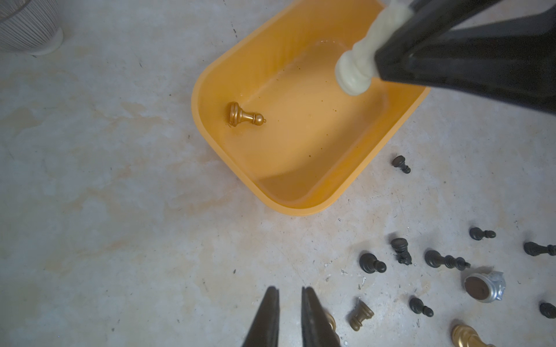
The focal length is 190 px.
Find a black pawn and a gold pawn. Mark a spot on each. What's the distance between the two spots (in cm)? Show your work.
Black pawn: pixel (369, 263), depth ≈ 21.7 cm
Gold pawn: pixel (240, 116), depth ≈ 22.4 cm
Gap across the image ≈ 21.3 cm
Depth gap = 22.4 − 21.7 = 0.7 cm
Distance = √(gap across the image² + depth gap²) = √(21.3² + 0.7²) = 21.3 cm
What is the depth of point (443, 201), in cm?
25.6
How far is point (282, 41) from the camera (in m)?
0.227
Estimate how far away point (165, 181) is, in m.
0.216
